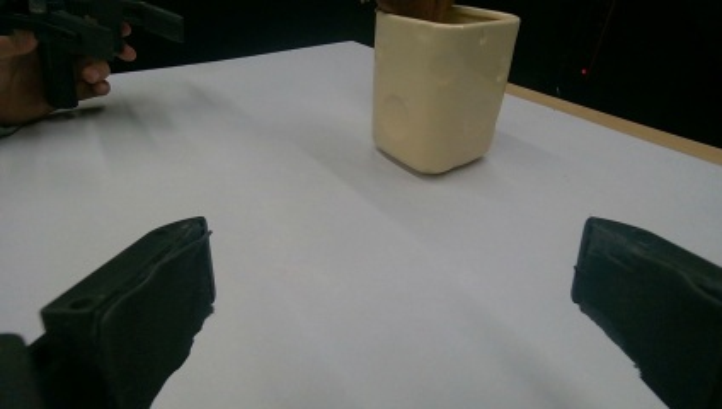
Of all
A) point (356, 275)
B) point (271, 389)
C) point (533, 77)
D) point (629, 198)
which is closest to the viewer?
point (271, 389)

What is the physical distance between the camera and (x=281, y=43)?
71.0 centimetres

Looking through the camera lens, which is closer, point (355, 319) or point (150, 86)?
point (355, 319)

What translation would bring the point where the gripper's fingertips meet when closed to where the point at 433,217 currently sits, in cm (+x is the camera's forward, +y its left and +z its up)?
(13.8, -4.0, -0.2)

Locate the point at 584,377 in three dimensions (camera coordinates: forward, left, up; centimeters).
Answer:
(15.8, -9.7, -7.5)

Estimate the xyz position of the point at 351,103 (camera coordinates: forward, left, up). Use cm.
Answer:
(42.1, 1.0, 11.5)

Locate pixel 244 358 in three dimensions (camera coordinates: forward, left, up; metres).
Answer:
(0.164, 0.052, -0.069)

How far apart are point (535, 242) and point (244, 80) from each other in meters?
0.403

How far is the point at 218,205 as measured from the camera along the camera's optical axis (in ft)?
0.851

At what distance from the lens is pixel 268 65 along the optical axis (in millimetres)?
535

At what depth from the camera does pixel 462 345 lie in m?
0.170

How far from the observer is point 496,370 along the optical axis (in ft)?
0.526

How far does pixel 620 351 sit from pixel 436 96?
0.575ft

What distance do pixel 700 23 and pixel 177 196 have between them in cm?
166.3

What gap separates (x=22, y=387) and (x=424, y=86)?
0.795ft

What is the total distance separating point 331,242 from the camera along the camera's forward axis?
228mm

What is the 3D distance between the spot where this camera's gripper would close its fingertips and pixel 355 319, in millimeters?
86

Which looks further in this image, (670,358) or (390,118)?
(390,118)

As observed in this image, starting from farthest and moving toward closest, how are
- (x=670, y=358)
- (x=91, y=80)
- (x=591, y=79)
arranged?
1. (x=591, y=79)
2. (x=91, y=80)
3. (x=670, y=358)

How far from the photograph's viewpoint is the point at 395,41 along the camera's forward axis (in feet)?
0.837

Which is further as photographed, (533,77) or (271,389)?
(533,77)

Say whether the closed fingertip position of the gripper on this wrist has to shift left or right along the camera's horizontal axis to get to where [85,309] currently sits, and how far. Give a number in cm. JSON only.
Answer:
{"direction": "left", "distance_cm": 4.9}

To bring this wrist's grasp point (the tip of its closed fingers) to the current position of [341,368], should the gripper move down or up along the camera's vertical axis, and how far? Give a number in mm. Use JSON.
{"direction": "down", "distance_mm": 65}

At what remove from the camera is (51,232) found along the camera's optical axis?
0.232m

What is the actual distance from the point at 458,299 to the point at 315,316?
0.074 meters

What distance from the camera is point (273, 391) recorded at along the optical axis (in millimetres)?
152

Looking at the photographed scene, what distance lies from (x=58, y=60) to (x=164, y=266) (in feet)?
1.277
